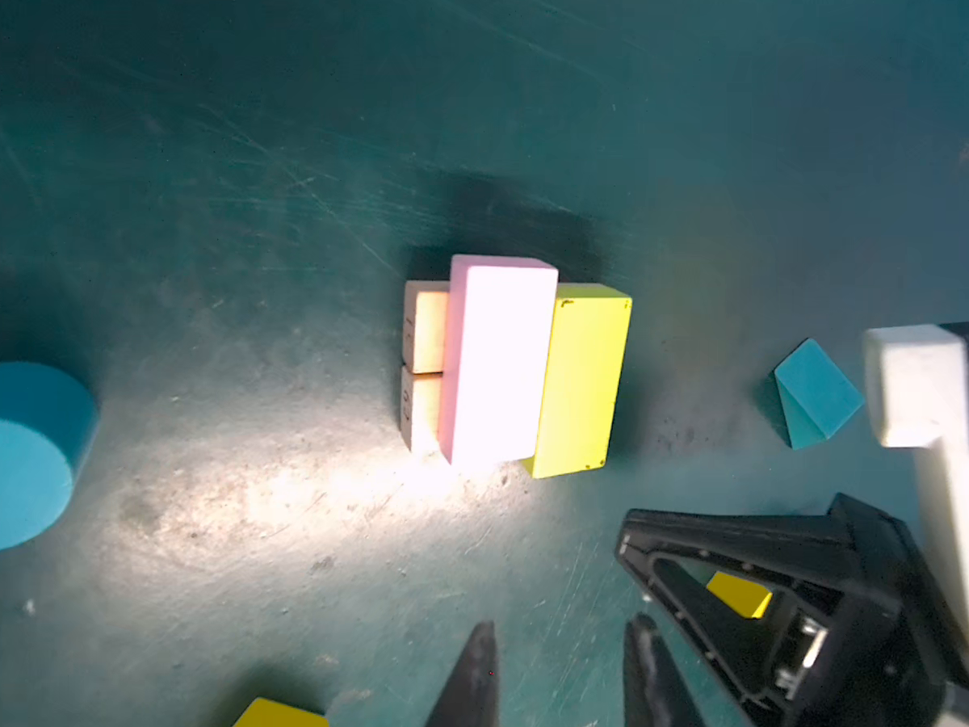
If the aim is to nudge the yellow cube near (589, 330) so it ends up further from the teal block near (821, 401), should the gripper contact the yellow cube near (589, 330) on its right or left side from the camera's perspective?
right

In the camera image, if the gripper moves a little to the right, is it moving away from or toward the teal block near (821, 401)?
toward

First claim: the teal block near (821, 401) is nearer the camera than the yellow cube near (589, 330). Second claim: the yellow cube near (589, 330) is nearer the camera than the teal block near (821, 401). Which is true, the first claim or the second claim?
the second claim

